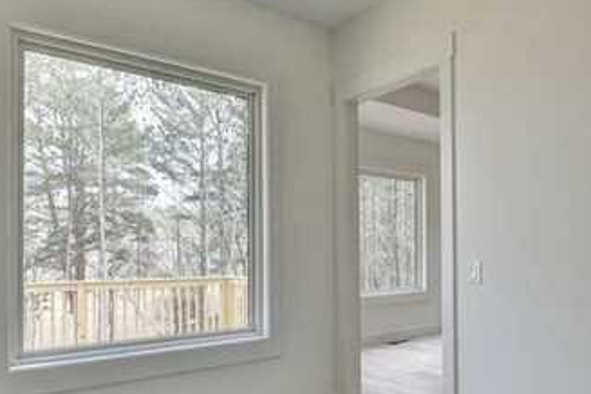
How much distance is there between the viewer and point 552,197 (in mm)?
2143

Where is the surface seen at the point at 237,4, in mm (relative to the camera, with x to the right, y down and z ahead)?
(-321, -1169, 3357)

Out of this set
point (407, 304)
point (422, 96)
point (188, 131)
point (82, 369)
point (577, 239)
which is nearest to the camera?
point (577, 239)

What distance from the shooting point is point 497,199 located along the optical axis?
240 cm

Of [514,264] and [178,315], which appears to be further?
[178,315]

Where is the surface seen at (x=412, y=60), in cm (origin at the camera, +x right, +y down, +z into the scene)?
(72, -79, 300)

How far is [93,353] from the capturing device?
8.97ft

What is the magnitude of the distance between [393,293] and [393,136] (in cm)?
209

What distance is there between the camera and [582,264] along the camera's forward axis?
1.98 m

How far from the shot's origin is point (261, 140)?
338 centimetres

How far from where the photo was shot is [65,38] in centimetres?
281

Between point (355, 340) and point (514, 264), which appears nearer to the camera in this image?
point (514, 264)

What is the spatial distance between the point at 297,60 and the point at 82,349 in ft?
7.29

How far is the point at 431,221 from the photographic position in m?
6.90

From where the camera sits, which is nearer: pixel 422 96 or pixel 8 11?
pixel 8 11

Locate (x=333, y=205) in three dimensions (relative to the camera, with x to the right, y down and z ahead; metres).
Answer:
(0.29, 0.07, 3.55)

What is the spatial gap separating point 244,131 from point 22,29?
1.24m

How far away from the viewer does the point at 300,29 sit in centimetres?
360

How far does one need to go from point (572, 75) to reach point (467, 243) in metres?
0.94

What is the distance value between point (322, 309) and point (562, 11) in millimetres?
2284

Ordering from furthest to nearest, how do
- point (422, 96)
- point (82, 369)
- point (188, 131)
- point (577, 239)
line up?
point (422, 96)
point (188, 131)
point (82, 369)
point (577, 239)

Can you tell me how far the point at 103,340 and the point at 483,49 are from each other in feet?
8.32

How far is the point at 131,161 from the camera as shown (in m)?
2.99
